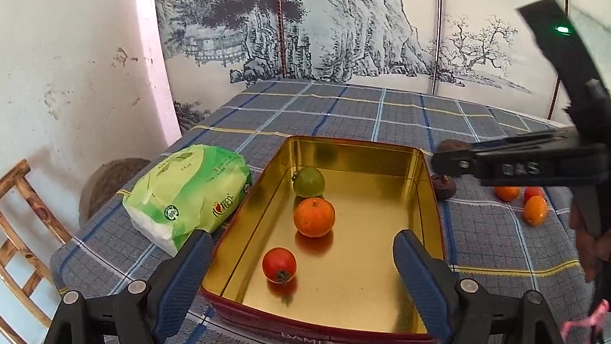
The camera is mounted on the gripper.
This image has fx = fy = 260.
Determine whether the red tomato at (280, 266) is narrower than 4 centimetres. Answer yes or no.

yes

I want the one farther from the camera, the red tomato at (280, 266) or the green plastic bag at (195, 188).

I'd go with the green plastic bag.

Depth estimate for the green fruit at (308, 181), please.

293 millimetres or so.

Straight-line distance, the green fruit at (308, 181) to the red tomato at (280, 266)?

Close to 117 millimetres.

